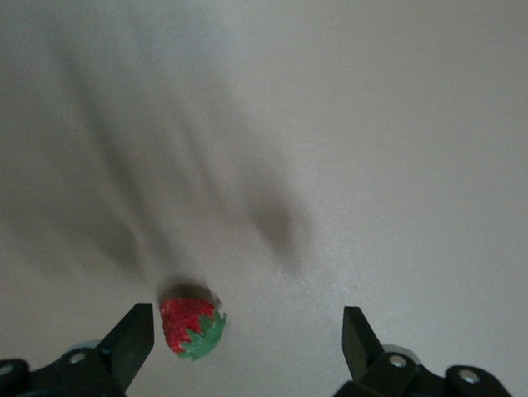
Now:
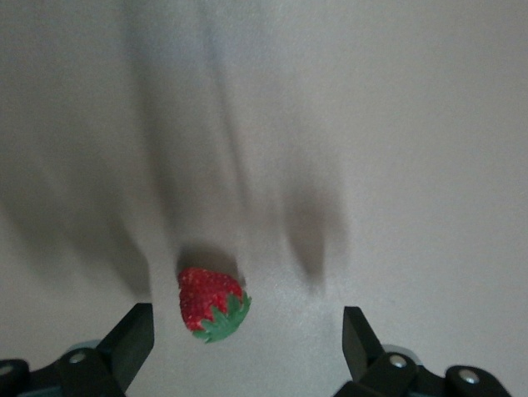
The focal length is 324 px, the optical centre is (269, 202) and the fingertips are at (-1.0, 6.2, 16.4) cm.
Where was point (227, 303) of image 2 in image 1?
[200, 324]
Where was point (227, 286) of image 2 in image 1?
[198, 309]
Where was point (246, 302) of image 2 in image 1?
[217, 319]
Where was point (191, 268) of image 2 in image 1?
[168, 300]
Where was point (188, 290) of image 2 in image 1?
[167, 320]
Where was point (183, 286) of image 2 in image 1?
[163, 317]
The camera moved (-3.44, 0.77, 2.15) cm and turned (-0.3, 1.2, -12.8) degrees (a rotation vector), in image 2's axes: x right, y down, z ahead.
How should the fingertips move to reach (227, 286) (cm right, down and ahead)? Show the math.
In image 1: (198, 309)
Lens distortion: small
Corrected for the turn = (198, 309) rotated by (0.3, -1.2, 12.8) degrees = (169, 289)
Parallax in x = 169 - 227 = -58 px
Pixels from centre = 169 - 269 = -100 px
Depth = (focal length · move right - pixels from centre · move ahead) / parallax = (324 · (-3.44) - (-100) · 2.15) / (-58) = (-1114.56 - (-215)) / (-58) = -899.56 / (-58) = 15.5 cm
Right of the camera = (x - centre x) · depth / focal length = (227 - 269) · 15.5 / 324 = -2.0 cm
Down from the camera = (y - centre y) · depth / focal length = (286 - 202) · 15.5 / 324 = 4.0 cm
Offset = (right, down, depth) - fingertips = (-2.0, 4.0, 15.5) - (-1.0, 6.2, 16.4) = (-1.0, -2.2, -0.9) cm
Is that point where the fingertips would close? no
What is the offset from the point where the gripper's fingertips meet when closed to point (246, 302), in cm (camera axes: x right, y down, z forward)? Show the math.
In image 1: (217, 319)
Lens distortion: small
Corrected for the turn = (217, 319) rotated by (0.3, -1.2, 12.8) degrees = (186, 302)
Parallax in x = 186 - 246 = -60 px
Pixels from centre = 186 - 269 = -83 px
Depth = (focal length · move right - pixels from centre · move ahead) / parallax = (324 · (-3.44) - (-83) · 2.15) / (-60) = (-1114.56 - (-178.45)) / (-60) = -936.11 / (-60) = 15.6 cm
Right of the camera = (x - centre x) · depth / focal length = (246 - 269) · 15.6 / 324 = -1.1 cm
Down from the camera = (y - centre y) · depth / focal length = (302 - 202) · 15.6 / 324 = 4.8 cm
Offset = (right, down, depth) - fingertips = (-1.1, 4.8, 15.6) - (-1.0, 6.2, 16.4) = (-0.1, -1.4, -0.8) cm
Is that point where the fingertips would close? maybe
